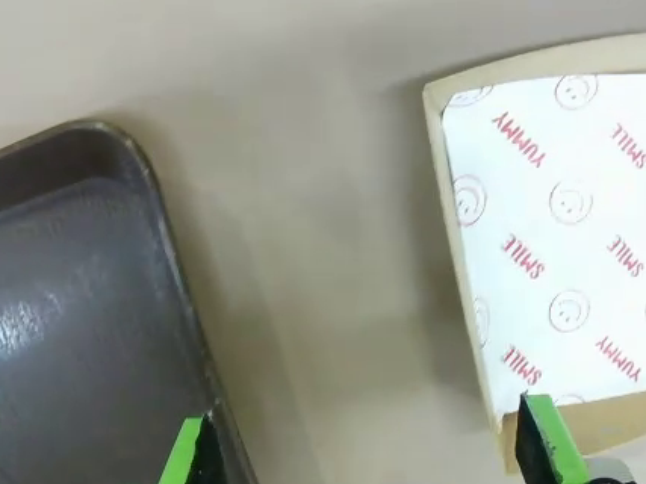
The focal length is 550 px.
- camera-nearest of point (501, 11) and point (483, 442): Point (501, 11)
